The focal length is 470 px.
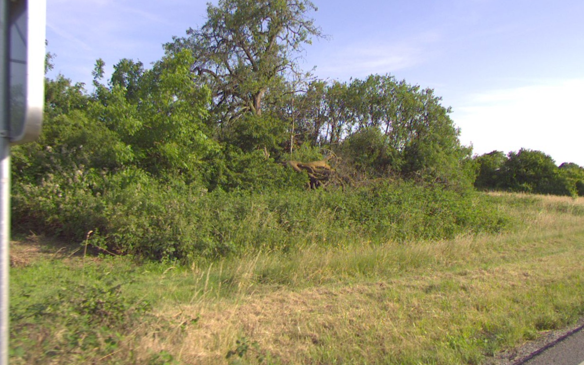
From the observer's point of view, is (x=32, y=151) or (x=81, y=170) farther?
(x=32, y=151)

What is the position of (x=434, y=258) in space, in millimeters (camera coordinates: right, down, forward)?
(3286, 1701, 11078)

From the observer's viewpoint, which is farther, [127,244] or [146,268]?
[127,244]

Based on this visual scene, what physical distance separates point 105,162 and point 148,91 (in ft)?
9.10

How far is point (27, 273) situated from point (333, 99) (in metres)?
25.9

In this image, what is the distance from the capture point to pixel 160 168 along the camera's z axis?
1516cm

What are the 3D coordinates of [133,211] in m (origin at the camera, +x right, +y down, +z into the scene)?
(-3.51, 0.61, 10.11)

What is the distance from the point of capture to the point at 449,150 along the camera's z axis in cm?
3124

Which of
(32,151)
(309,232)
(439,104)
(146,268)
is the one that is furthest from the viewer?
(439,104)

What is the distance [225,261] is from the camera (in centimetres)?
1004

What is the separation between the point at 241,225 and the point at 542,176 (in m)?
77.5

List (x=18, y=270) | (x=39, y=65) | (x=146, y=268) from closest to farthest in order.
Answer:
(x=39, y=65) < (x=18, y=270) < (x=146, y=268)

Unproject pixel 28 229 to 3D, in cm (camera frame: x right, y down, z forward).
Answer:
(-789, 136, 1342)

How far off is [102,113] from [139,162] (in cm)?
224

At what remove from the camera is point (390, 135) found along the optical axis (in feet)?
110

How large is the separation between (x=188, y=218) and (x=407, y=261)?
4948 millimetres

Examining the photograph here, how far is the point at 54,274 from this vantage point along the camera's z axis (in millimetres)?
8058

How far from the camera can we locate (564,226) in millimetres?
21222

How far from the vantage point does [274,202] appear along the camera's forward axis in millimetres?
12976

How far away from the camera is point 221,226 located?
10.9 metres

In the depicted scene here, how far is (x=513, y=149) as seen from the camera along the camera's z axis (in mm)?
80910

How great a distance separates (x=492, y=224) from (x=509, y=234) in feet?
7.33

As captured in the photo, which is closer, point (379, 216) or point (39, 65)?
point (39, 65)
